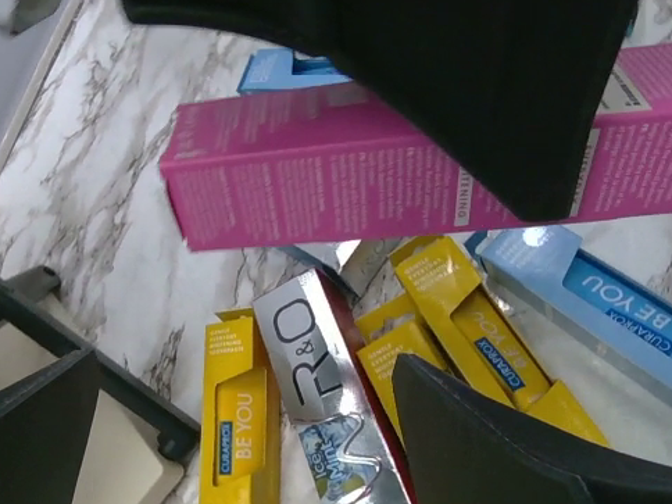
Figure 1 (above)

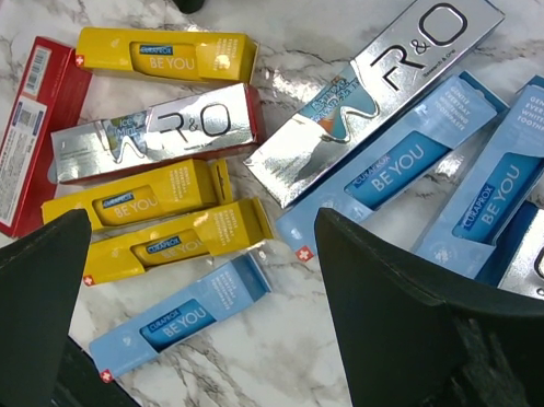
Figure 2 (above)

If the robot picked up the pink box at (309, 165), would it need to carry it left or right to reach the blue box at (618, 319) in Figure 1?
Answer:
right
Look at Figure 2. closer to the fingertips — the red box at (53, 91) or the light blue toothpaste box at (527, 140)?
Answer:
light blue toothpaste box
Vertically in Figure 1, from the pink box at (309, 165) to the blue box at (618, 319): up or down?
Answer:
down
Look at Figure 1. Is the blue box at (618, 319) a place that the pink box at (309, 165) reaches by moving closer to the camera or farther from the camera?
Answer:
farther
